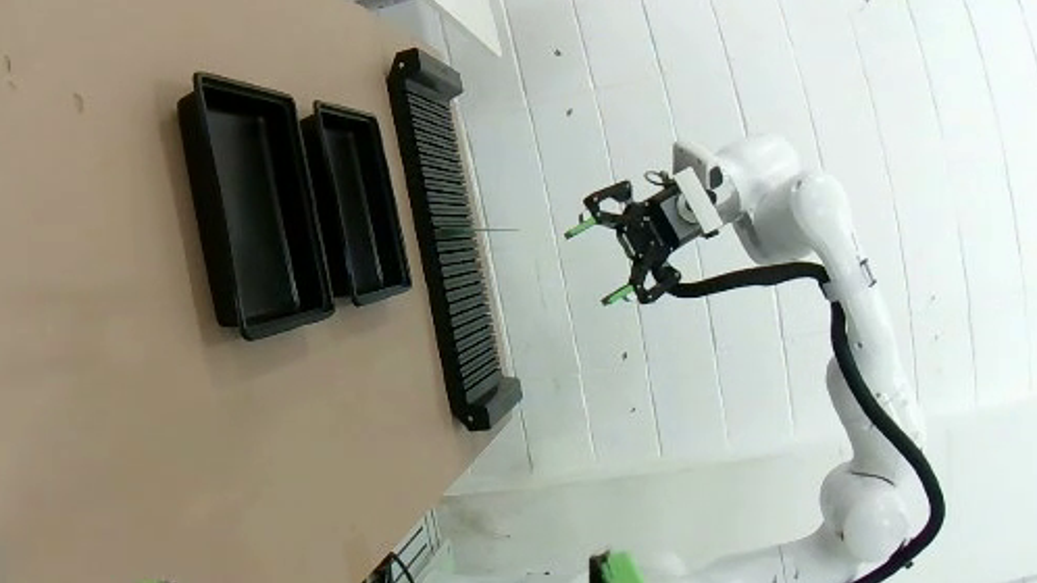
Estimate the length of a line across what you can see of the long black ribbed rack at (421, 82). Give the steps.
True span ≈ 46.9 cm
Edge pixels: (417, 50), (491, 426)
Span in the image = √((491 − 417)² + (426 − 50)²) = 383 px
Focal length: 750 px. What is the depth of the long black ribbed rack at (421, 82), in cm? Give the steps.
Depth = focal length × true span ÷ span in the image = 750 × 46.9 ÷ 383 = 91.8 cm
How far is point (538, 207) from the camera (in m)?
2.05
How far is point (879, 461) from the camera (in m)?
0.77
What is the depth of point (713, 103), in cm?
180.4
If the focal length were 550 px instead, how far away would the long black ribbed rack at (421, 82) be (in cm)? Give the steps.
Depth = focal length × true span ÷ span in the image = 550 × 46.9 ÷ 383 = 67.3 cm
